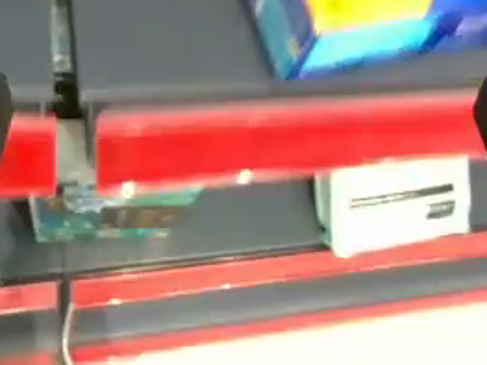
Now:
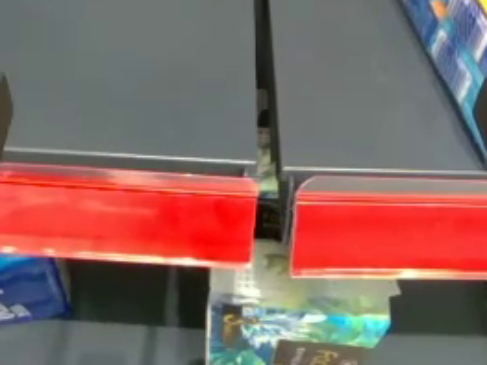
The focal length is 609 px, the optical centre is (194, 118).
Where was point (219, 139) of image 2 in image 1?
[11, 70]
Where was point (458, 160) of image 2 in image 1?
[250, 70]
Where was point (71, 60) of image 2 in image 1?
out of view
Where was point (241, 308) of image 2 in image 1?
[63, 188]
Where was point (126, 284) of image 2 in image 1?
out of view
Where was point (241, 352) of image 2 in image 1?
[68, 219]
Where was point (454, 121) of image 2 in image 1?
[248, 29]
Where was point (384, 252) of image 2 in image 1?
[184, 165]
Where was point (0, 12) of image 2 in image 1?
out of view
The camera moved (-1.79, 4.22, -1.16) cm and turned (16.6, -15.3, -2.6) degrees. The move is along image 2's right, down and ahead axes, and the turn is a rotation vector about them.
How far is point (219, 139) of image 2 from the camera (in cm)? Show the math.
In image 1: (11, 70)
Lens distortion: small
Corrected for the turn = (11, 70) rotated by (-16.6, 15.3, 2.6) degrees = (176, 243)
Parallax in y = 243 − 139 = 104 px
Pixels from centre = 243 − 118 = 125 px
Depth = (focal length × move down − pixels from centre × move ahead) ÷ parallax = (609 × 4.22 − 125 × (-1.16)) ÷ 104 = (2569.98 − (-145)) ÷ 104 = 2714.98 ÷ 104 = 26.1 cm
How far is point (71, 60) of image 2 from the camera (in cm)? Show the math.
In image 1: out of view, so can't triangulate
Depth ≈ 29.3 cm
